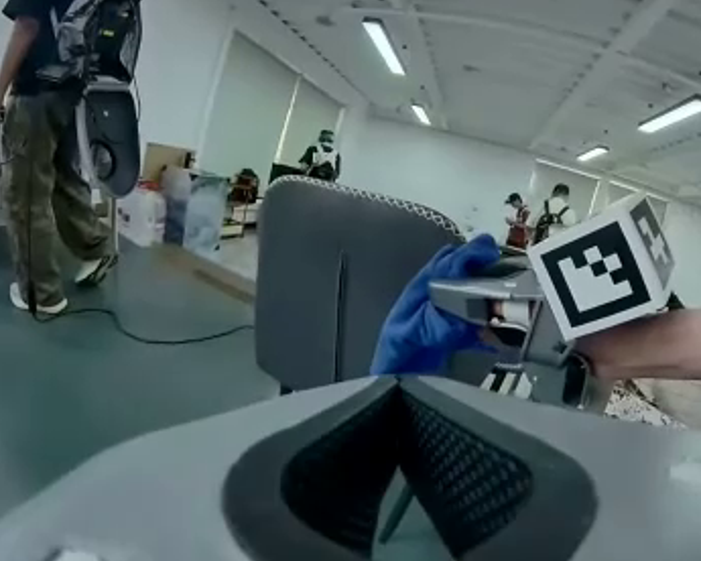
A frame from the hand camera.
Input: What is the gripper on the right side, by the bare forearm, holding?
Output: It is holding a blue cloth against the grey chair back.
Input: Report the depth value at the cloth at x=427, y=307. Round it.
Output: The camera is 0.3 m from the cloth at x=427, y=307.
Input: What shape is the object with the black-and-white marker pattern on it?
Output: A cube
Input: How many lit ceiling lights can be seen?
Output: Four
